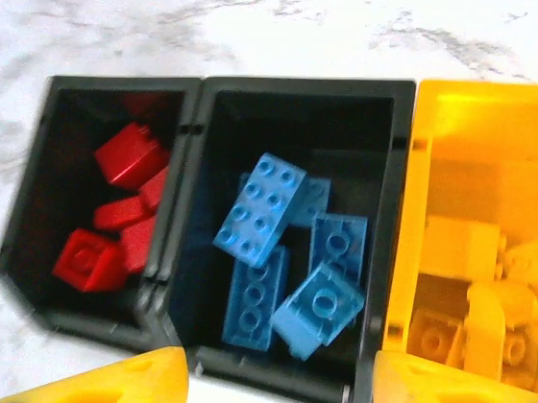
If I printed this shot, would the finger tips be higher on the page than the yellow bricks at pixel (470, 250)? no
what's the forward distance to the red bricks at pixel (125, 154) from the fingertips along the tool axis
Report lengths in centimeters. around 21.0 cm
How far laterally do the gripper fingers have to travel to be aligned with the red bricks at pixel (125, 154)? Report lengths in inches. 4.7 in left
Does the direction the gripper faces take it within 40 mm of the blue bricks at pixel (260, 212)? yes
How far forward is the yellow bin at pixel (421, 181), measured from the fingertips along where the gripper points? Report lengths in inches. around 4.0 in
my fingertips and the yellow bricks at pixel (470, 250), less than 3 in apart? no
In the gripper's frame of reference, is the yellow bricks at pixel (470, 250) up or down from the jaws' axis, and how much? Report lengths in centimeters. 2.8 cm down
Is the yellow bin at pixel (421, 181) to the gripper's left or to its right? right
